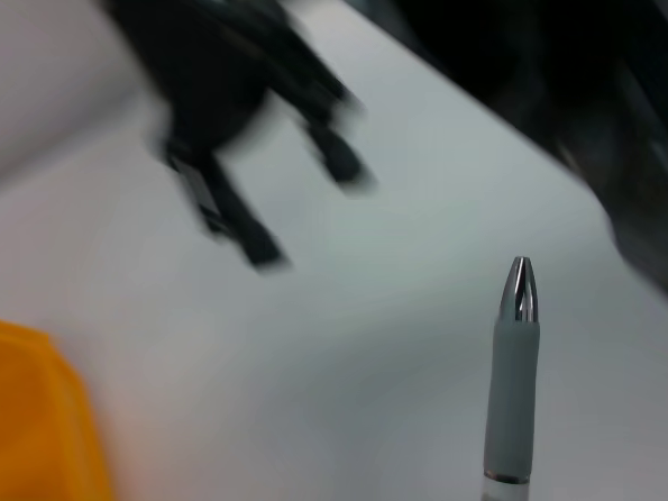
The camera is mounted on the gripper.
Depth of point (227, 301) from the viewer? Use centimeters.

41.1 centimeters.

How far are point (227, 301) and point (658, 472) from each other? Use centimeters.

24.2 centimeters.

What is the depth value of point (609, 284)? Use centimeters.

34.8 centimeters.

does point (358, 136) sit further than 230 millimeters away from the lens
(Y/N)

Y.

